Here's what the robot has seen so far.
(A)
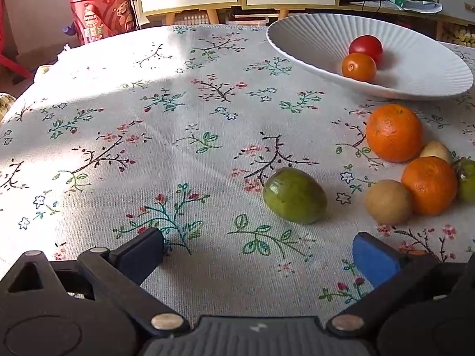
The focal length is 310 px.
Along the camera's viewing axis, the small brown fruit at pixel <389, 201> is 15.2 cm out.
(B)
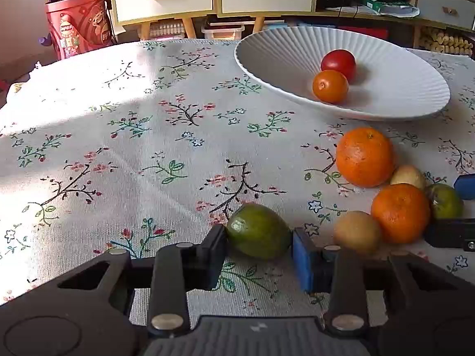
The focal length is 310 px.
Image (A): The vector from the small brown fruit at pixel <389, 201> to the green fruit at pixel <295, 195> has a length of 5.2 cm.
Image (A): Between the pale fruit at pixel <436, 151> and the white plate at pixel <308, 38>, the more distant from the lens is the white plate.
